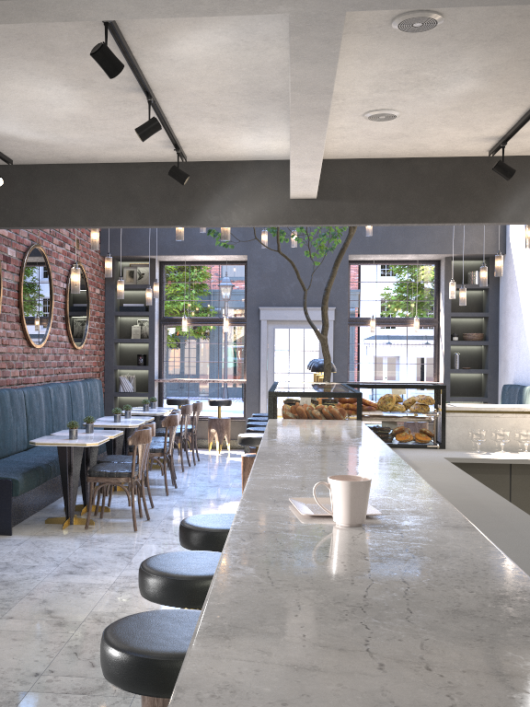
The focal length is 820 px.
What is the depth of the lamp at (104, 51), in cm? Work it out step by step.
Endpoints: (104, 22), (121, 71)
Real size ≈ 22.9 cm
Size in the image = √((121 - 104)² + (71 - 22)²) = 52 px
Distance = focal length · real size / size in the image = 820 · 22.9 / 52 = 361.1 cm
